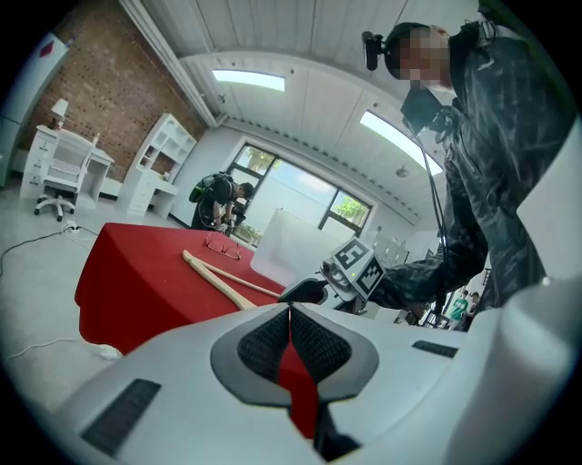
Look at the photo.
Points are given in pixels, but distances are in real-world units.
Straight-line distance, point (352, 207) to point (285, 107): 8.8 ft.
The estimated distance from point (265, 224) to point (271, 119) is 8.0 ft.
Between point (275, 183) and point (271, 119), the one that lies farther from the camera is point (275, 183).
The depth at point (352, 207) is 10.8 ft.
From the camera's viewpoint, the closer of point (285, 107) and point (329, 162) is point (285, 107).
